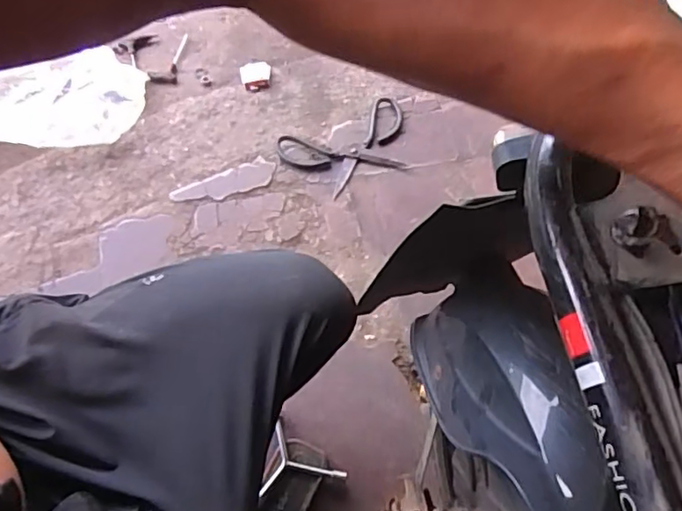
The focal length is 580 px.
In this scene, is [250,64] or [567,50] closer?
[567,50]

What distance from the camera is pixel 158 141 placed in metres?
0.976

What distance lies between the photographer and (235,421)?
46.4 centimetres

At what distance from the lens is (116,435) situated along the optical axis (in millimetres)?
460

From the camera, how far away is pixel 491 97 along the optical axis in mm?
198

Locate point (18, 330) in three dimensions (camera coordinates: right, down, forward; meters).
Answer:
(-0.266, 0.062, 0.468)

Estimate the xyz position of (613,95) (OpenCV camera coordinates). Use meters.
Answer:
(0.082, -0.048, 0.176)

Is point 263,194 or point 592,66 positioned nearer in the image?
point 592,66

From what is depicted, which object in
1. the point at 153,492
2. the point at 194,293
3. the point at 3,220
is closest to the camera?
the point at 153,492

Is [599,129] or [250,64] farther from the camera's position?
[250,64]

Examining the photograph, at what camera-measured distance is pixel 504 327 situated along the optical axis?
424 mm

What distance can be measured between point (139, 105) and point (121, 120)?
4.2cm

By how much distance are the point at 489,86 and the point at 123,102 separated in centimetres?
96.5

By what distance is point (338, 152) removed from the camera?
946 millimetres

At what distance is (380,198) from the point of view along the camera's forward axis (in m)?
0.906

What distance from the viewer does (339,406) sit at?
2.522ft

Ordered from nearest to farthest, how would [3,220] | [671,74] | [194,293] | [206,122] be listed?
[671,74], [194,293], [3,220], [206,122]

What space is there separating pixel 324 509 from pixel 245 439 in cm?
30.6

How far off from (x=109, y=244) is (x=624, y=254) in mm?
779

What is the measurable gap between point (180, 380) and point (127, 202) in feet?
1.689

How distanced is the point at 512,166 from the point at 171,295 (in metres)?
0.322

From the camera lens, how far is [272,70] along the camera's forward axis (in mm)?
1085

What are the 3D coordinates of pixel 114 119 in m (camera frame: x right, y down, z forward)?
(-0.398, -0.239, 1.000)
